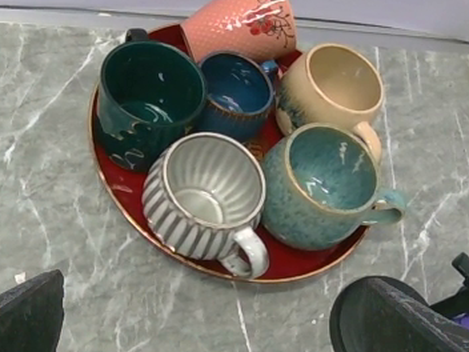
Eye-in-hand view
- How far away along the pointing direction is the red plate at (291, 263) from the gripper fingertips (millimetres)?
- around 202 millimetres
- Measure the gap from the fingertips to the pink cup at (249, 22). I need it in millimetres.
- around 414 millimetres
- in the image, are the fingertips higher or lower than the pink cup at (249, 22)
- lower
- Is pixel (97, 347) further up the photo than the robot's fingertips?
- no
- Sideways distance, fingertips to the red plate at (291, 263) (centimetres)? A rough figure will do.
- right by 6 centimetres
